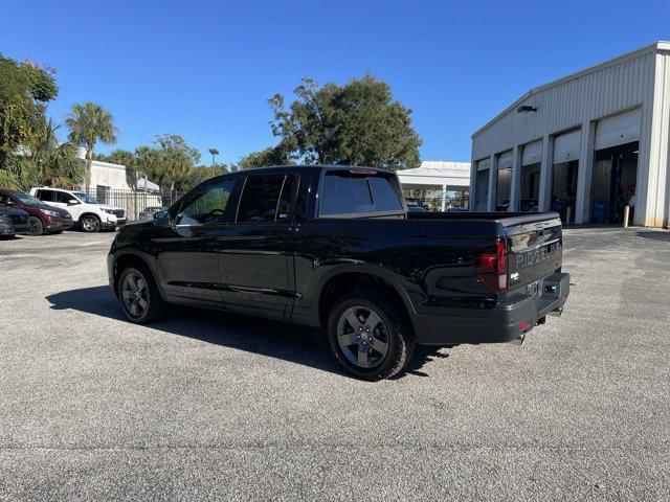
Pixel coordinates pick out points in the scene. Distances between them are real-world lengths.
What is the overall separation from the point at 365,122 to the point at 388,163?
6.01 meters

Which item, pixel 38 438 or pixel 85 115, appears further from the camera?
pixel 85 115

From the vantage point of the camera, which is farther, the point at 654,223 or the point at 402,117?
the point at 402,117

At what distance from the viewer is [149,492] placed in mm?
2654

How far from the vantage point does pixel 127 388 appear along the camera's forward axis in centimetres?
405

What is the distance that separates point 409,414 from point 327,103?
122 feet

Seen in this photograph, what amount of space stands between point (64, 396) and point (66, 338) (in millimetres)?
1793

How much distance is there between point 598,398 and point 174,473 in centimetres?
308

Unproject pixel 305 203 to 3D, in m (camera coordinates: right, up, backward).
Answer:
(-0.27, 0.43, -4.61)

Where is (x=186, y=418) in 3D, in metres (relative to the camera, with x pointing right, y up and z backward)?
(-1.02, -1.16, -3.51)

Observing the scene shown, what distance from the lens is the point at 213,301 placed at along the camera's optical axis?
5297 mm

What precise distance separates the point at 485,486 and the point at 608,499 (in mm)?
604

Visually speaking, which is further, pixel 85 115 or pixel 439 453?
pixel 85 115

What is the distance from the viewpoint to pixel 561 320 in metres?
6.31

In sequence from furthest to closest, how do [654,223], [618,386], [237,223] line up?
1. [654,223]
2. [237,223]
3. [618,386]

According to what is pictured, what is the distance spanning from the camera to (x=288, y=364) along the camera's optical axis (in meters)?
4.62

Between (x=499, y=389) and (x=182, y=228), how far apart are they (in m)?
3.52

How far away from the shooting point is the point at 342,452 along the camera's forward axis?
307cm

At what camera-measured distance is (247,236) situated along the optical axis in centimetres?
487

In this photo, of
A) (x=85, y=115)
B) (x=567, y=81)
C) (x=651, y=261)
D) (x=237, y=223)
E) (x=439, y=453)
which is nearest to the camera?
(x=439, y=453)

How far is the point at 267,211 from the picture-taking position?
4879 millimetres

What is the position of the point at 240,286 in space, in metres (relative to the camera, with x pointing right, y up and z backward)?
(-0.93, -0.34, -4.98)

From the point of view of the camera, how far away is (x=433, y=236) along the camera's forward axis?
148 inches
